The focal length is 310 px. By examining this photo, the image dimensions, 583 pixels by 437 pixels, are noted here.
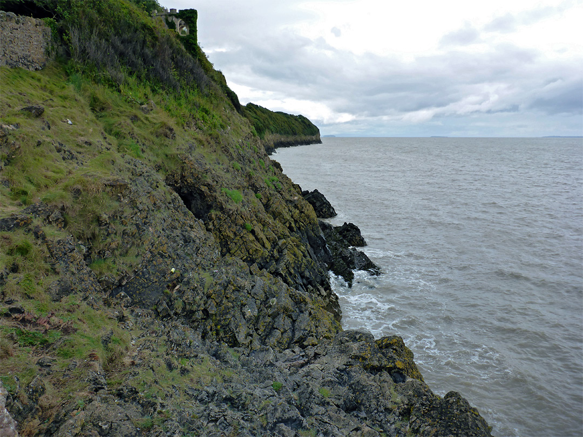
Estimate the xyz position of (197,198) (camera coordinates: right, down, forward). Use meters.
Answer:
(-3.34, -0.70, 11.23)

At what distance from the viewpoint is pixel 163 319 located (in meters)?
7.39

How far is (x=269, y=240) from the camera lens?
1245 cm

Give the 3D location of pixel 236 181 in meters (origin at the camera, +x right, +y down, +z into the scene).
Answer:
(-2.38, -1.63, 13.70)

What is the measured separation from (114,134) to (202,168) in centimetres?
310

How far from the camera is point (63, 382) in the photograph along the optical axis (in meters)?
4.68

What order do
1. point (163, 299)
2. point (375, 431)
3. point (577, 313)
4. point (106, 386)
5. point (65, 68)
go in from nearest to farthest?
point (106, 386) → point (375, 431) → point (163, 299) → point (65, 68) → point (577, 313)

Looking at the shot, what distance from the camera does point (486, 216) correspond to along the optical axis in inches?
1146

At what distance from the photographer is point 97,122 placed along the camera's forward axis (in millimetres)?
10633

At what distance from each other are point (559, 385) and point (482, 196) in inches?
1237

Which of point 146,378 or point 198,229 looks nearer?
point 146,378

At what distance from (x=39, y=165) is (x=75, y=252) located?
272 cm

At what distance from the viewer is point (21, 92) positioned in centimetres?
948

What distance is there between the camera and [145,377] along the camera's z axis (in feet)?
17.9

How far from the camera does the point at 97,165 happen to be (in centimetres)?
880

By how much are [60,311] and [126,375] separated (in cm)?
178

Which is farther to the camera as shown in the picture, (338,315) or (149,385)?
(338,315)

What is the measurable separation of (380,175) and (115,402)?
53.7 m

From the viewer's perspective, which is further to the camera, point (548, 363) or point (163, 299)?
point (548, 363)

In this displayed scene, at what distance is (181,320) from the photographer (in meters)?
7.59

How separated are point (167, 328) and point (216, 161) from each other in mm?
8279

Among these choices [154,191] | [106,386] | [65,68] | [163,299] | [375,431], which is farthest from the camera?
[65,68]

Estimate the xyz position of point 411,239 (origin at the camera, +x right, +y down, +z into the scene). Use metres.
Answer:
(9.04, 1.56, 23.69)
